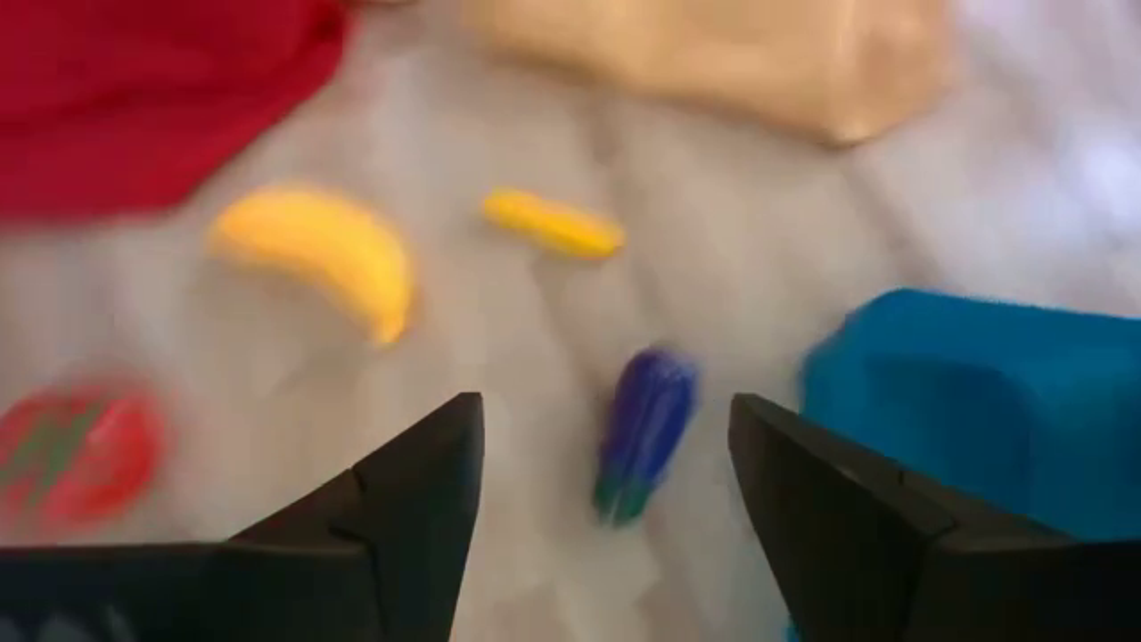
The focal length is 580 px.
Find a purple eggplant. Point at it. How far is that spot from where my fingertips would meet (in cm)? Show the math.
Where the fingertips would meet: pixel (623, 417), depth ≈ 10.9 cm
Purple eggplant: pixel (642, 428), depth ≈ 24.8 cm
Forward = object depth − fingertip depth = 24.8 − 10.9 = 13.9 cm
Right of the fingertips ≈ 2.2 cm
Down from the fingertips ≈ 2.9 cm
Straight-line distance = √(forward² + right² + down²) = √(13.9² + 2.2² + 2.9²) = 14.4 cm
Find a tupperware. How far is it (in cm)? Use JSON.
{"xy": [972, 393], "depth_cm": 26.7}
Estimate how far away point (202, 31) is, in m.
0.27
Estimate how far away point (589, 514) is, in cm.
25.4
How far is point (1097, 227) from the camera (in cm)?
29.3
